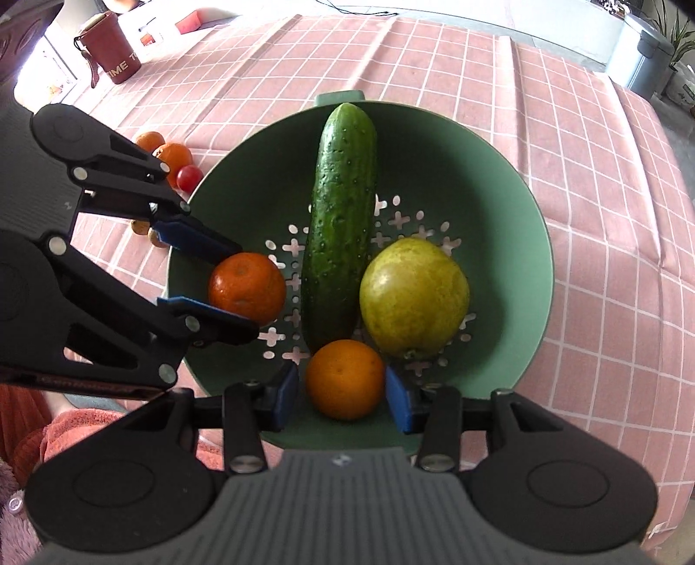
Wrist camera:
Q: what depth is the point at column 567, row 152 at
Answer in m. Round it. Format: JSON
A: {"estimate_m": 0.25}
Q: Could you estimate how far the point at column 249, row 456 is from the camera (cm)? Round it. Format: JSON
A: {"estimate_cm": 6}
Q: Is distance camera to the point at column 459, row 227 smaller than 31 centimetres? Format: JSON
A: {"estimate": true}
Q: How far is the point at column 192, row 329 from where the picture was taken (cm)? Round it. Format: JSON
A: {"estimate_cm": 12}
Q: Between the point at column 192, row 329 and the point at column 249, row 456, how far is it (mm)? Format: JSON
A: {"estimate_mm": 77}
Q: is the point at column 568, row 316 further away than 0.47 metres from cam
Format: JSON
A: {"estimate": false}
